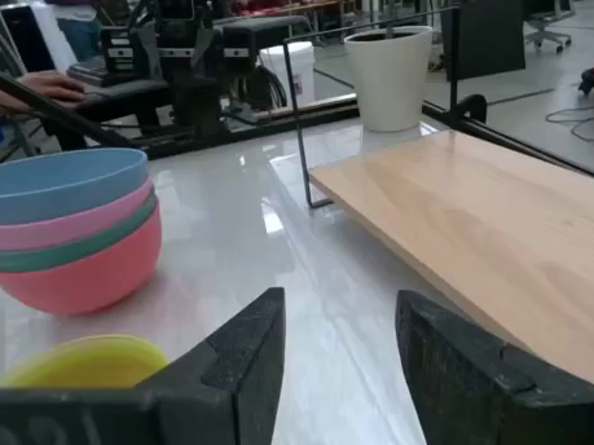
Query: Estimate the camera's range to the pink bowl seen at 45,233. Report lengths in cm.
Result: 29.2
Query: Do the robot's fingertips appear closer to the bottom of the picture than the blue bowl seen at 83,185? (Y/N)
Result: Y
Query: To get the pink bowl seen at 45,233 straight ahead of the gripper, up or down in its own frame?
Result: down
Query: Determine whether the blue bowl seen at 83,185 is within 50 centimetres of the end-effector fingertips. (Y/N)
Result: Y
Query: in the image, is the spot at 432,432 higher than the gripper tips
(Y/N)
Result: N
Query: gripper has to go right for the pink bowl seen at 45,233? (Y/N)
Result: N
